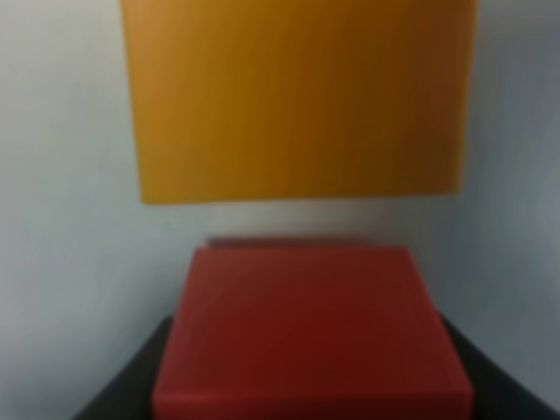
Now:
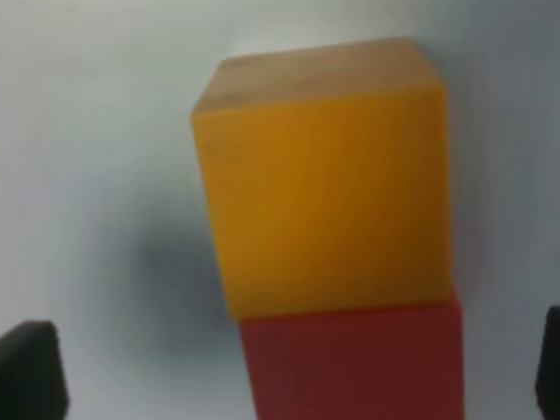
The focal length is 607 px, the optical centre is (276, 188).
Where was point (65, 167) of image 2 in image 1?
out of view
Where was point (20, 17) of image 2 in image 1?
out of view
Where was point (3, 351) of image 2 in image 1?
on the gripper
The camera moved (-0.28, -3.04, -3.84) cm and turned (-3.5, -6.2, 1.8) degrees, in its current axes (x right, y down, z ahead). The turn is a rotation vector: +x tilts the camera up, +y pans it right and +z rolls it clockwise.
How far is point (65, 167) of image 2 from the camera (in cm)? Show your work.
Same point in image 1: out of view, so can't triangulate
Depth by eye ~ 14.7 cm
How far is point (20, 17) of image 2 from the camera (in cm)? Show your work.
Same point in image 1: out of view, so can't triangulate
Depth by eye ~ 13.4 cm
